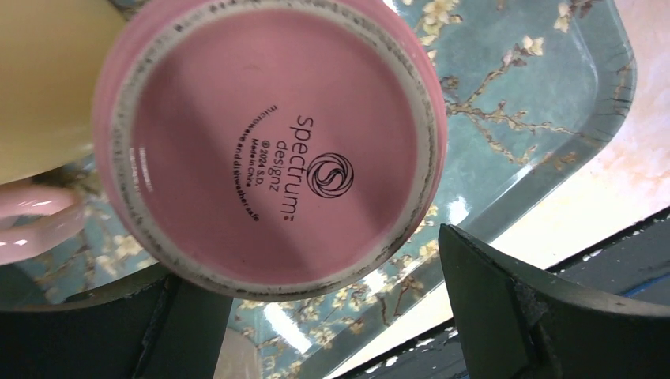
What's the distance from the claw tips to the tray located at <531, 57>? About 0.162 meters straight-line.
What's the distance from the claw tips to the pink patterned mug located at <271, 118>? About 0.081 meters straight-line.
